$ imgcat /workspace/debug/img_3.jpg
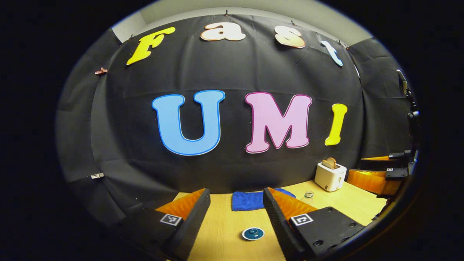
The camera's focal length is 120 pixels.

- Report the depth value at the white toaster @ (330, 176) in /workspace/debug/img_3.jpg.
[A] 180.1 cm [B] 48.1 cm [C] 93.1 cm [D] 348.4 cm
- B
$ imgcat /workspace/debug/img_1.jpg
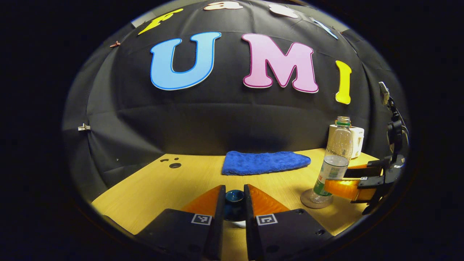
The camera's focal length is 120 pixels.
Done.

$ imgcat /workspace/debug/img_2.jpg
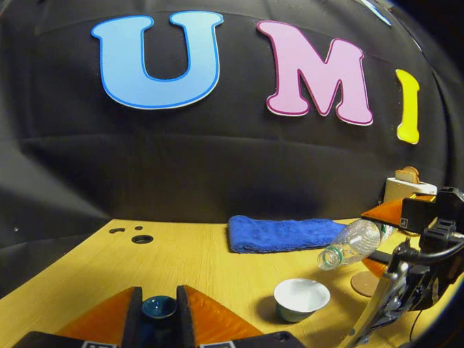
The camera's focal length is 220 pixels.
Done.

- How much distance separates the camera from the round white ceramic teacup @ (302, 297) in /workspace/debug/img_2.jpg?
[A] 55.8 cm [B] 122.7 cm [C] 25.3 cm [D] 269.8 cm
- C
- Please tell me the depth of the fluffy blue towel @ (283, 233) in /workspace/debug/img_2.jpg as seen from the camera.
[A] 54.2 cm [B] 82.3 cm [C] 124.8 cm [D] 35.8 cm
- A
